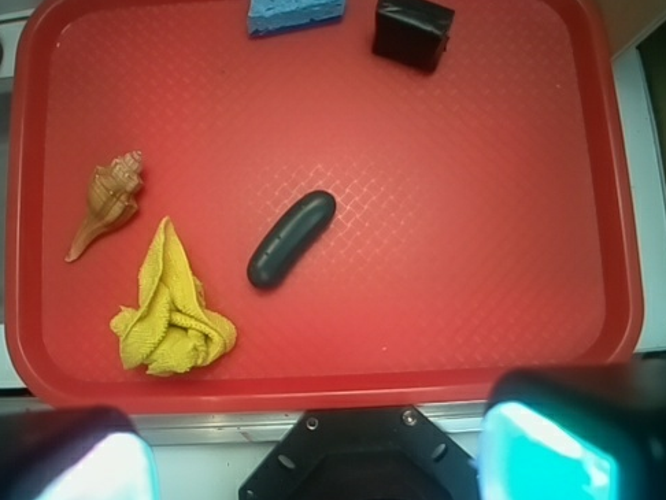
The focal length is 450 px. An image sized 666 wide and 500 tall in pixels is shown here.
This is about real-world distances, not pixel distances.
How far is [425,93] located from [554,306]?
0.166m

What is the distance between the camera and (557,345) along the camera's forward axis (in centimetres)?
28.9

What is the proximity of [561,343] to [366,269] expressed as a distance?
0.136 meters

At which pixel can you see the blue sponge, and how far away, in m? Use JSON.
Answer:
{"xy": [298, 3], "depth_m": 0.297}

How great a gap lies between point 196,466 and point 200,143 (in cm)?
20.9

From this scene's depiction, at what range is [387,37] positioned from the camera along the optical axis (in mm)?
293

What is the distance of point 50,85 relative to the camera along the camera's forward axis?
305 millimetres

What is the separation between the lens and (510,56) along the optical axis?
1.043 ft

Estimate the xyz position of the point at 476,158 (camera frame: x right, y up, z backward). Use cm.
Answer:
(9.6, 6.2, -30.7)

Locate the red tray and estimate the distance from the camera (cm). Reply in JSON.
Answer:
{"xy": [511, 217], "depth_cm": 30.2}

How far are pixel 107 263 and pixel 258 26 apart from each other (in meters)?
0.186

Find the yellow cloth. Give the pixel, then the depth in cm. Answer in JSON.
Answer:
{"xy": [169, 306], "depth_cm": 26.1}

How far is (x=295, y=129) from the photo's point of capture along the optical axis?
0.304 m

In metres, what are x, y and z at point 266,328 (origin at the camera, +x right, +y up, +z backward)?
(-0.042, -0.049, -0.284)

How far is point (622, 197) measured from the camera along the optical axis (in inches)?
11.45

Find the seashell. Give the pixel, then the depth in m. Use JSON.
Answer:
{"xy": [108, 204], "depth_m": 0.280}

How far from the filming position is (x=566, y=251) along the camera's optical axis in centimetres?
29.9

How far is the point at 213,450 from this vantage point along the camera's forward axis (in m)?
0.273

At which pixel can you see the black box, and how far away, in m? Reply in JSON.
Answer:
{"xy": [413, 29], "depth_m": 0.278}
